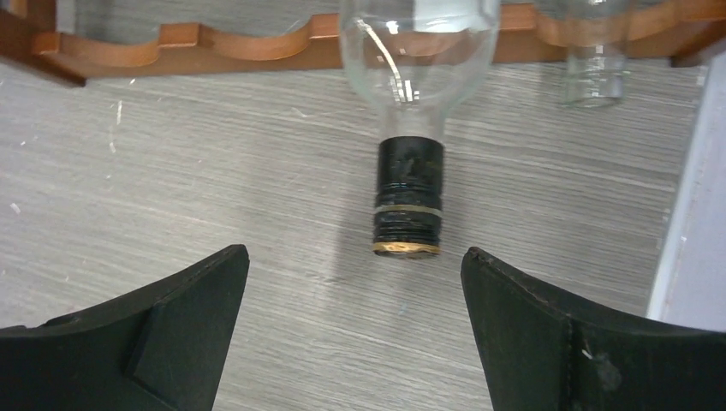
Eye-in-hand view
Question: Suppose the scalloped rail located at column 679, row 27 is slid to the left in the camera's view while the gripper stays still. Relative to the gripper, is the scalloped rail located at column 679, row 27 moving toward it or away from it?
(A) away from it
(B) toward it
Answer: (B) toward it

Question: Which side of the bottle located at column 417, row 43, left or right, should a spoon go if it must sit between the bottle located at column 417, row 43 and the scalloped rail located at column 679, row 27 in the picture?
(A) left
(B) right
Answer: (B) right

